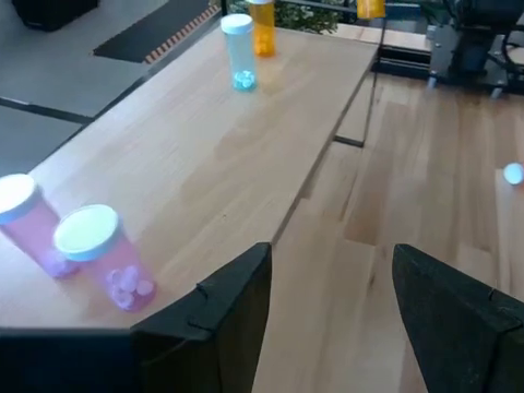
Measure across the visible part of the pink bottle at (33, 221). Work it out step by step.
Actual size ~ 2.5 cm
Endpoints: (15, 244), (48, 204)
Apparent size = sqrt((48 - 15)**2 + (244 - 204)**2) = 52 px
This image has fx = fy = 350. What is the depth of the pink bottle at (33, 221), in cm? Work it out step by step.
Distance = focal length * actual size / apparent size = 350 * 2.5 / 52 = 16.8 cm
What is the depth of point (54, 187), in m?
0.252
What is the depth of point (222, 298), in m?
0.069
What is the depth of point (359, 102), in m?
0.587
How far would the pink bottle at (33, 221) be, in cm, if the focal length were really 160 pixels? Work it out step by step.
Distance = focal length * actual size / apparent size = 160 * 2.5 / 52 = 7.7 cm
